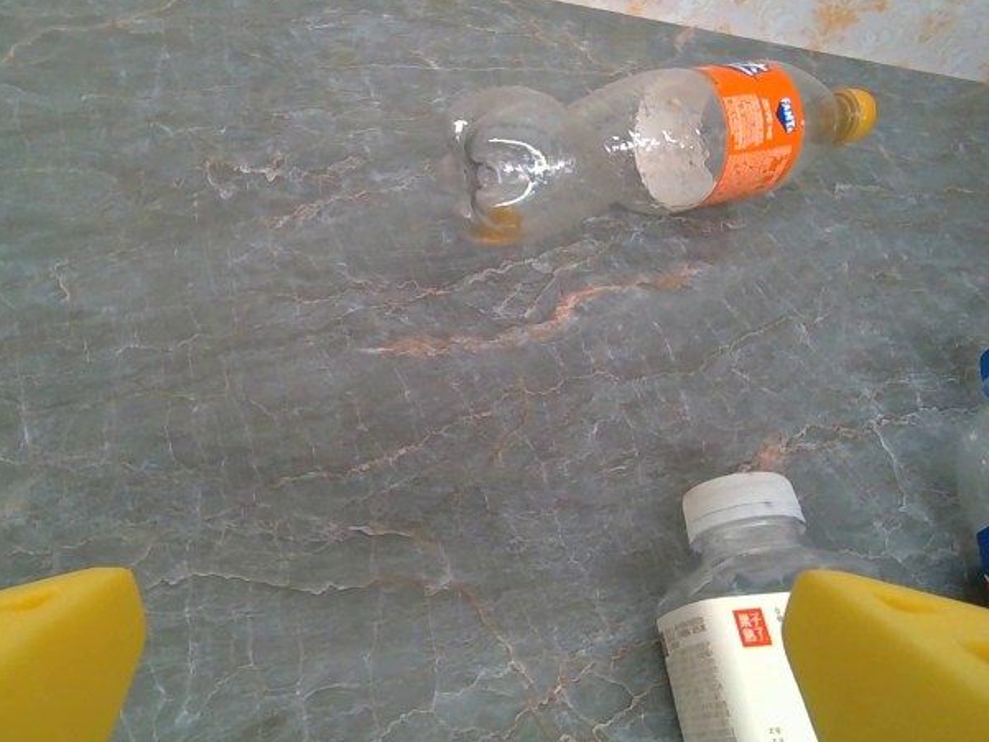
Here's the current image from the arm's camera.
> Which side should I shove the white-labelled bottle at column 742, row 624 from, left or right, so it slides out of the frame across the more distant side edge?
right
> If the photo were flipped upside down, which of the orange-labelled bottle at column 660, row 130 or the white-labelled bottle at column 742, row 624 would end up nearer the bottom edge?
the orange-labelled bottle
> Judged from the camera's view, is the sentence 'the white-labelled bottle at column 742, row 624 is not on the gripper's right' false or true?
false
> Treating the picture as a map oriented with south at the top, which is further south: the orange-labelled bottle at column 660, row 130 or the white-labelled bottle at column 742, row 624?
the orange-labelled bottle
